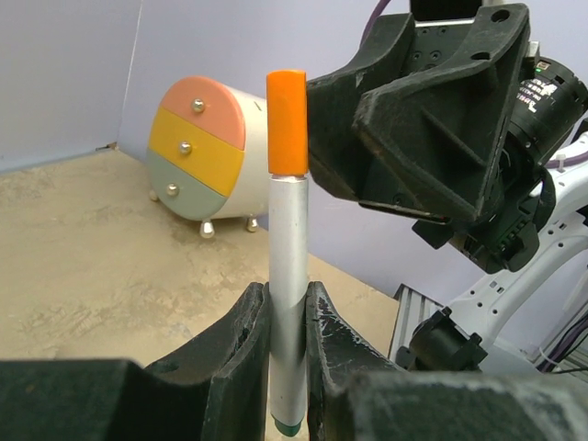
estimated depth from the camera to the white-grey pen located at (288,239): 123 mm
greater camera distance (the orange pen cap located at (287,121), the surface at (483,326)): the surface at (483,326)
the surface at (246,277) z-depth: 674 mm
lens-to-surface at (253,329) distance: 96 mm
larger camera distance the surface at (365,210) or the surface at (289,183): the surface at (365,210)
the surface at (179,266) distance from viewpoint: 637 mm
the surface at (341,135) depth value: 163 mm
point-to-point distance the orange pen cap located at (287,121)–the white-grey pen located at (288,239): 35 mm
